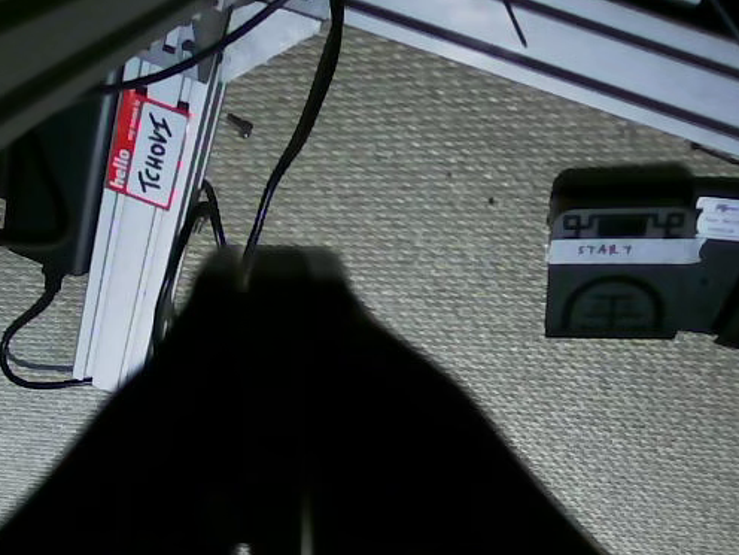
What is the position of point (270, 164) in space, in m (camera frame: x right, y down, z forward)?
(-0.081, -0.089, 0.661)

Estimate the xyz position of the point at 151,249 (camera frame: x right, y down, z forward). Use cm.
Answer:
(-17.2, -2.1, 63.1)

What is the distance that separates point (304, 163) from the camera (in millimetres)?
670

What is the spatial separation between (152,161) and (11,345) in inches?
13.26

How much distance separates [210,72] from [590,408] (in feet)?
1.430

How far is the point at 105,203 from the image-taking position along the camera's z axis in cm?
61.6

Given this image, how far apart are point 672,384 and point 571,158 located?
223mm

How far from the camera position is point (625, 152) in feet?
2.087

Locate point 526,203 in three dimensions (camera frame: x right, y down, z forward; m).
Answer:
(0.121, -0.056, 0.664)

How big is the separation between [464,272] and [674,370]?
0.197 meters

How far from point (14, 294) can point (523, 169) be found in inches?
19.67

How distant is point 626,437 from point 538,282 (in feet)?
0.585

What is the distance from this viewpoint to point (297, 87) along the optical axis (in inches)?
24.84

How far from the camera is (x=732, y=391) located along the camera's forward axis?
71.7 centimetres

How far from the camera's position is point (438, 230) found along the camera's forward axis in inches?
26.83

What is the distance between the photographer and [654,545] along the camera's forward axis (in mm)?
806

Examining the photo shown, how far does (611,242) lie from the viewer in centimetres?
58.5

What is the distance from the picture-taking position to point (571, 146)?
2.095 feet
